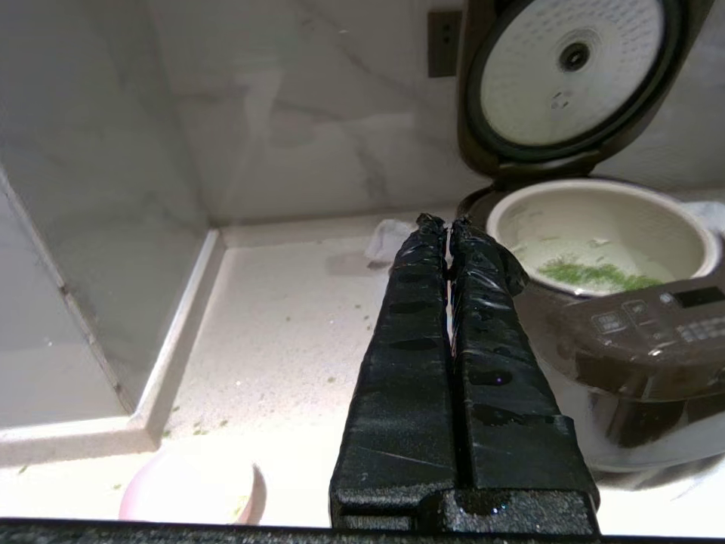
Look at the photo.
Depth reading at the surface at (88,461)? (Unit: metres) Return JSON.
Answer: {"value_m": 0.549}
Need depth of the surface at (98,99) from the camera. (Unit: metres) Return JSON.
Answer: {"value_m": 0.544}
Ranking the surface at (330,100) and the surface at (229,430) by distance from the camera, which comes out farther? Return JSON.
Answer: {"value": "surface at (330,100)"}
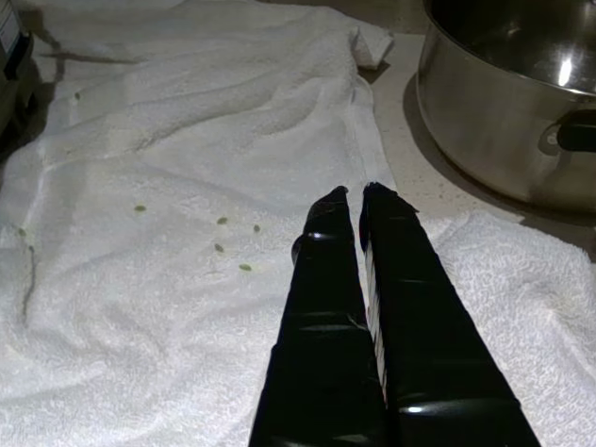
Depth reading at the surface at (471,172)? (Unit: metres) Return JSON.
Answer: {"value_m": 0.448}
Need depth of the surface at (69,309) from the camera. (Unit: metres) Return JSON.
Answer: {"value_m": 0.377}
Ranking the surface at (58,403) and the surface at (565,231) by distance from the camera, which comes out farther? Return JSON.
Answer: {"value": "surface at (565,231)"}
